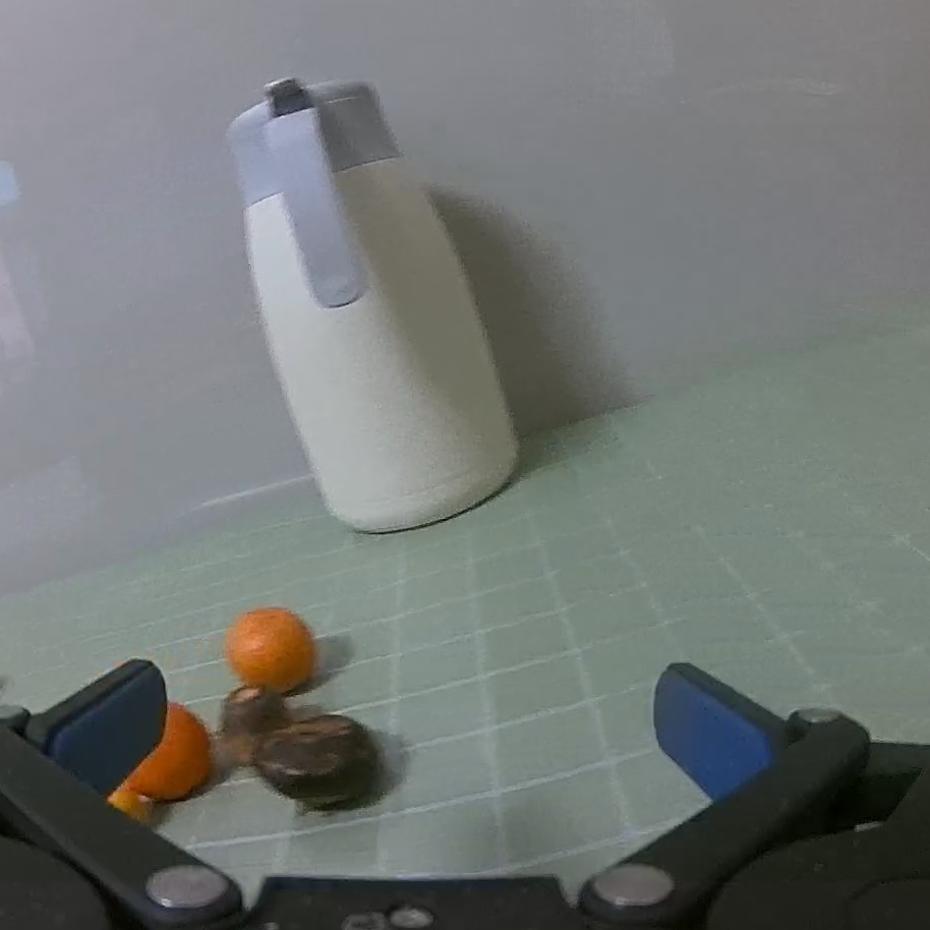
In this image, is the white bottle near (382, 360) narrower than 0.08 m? No
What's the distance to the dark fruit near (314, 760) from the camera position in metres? 0.226 m
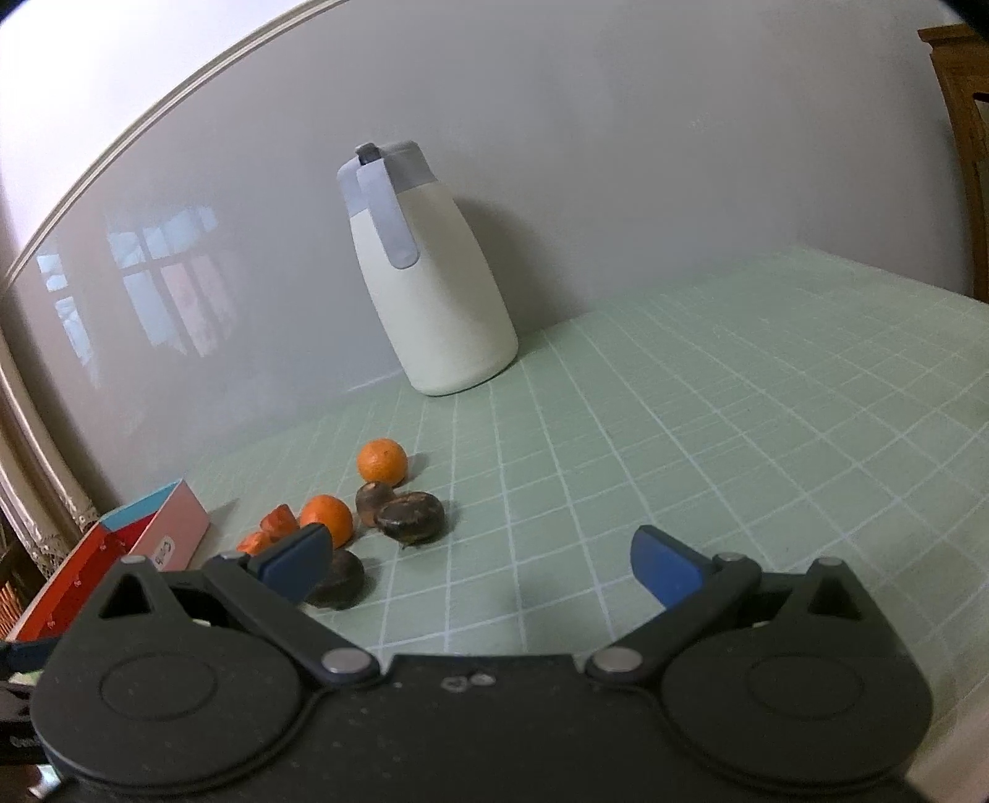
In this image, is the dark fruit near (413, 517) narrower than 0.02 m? No
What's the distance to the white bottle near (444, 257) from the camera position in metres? 0.409 m
